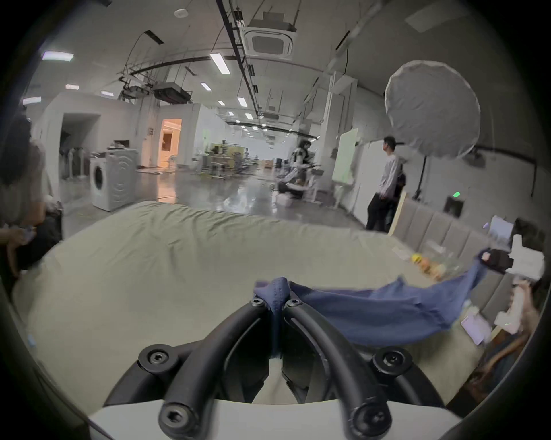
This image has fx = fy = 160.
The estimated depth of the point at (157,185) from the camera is 329 centimeters.
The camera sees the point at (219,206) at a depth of 263 centimeters.
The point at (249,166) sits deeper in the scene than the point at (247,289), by 627 centimeters.
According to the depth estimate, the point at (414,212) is 91 centimeters from the camera.
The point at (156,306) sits 29 centimeters from the camera.
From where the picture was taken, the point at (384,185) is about 241 centimeters away.
